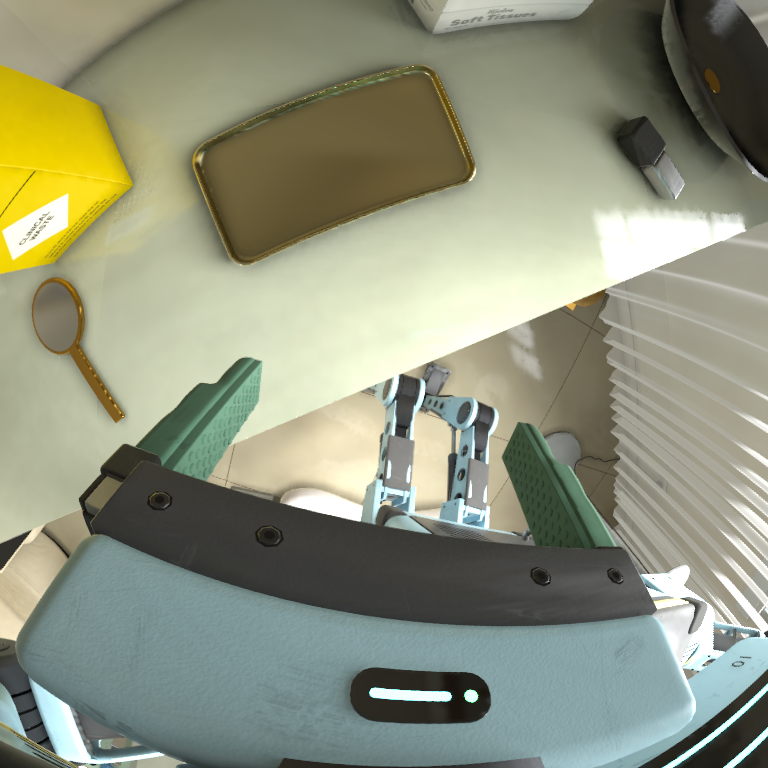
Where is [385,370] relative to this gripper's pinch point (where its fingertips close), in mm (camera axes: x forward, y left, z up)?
(245, 1, 27)

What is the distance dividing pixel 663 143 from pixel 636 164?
0.050 metres

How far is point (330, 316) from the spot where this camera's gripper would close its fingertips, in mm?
239

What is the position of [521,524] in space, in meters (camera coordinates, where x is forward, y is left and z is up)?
(1.789, -0.746, -0.762)

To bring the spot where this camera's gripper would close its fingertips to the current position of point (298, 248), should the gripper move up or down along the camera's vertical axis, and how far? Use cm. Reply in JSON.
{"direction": "up", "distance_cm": 14.7}

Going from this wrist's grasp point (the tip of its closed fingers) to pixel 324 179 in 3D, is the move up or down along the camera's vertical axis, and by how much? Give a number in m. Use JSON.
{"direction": "up", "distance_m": 0.211}

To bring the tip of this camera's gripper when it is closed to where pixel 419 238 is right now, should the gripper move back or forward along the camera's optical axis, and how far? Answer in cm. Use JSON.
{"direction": "forward", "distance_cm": 19.6}

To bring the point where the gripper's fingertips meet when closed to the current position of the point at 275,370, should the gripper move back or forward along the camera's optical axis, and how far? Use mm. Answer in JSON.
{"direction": "forward", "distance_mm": 232}

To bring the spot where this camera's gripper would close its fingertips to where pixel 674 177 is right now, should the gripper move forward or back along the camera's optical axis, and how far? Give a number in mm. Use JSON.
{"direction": "forward", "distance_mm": 154}

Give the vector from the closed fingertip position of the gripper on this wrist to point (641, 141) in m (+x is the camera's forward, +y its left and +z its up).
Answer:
(0.133, -0.298, 0.295)

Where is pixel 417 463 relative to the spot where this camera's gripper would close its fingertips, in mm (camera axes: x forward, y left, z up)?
(1405, -143, -333)

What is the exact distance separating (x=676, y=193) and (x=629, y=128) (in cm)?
10.3

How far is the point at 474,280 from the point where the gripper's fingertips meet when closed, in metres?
0.266

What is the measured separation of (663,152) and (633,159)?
0.153ft

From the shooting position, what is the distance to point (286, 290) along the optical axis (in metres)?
0.354

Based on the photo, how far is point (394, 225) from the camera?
0.341 meters

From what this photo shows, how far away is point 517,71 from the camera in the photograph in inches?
11.07

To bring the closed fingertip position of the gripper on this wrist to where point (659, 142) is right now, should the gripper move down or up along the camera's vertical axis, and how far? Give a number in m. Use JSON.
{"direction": "up", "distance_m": 0.305}

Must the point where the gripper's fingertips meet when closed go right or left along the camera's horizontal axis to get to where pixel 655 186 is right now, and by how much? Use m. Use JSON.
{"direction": "right", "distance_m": 0.347}

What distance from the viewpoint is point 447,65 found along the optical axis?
277 mm
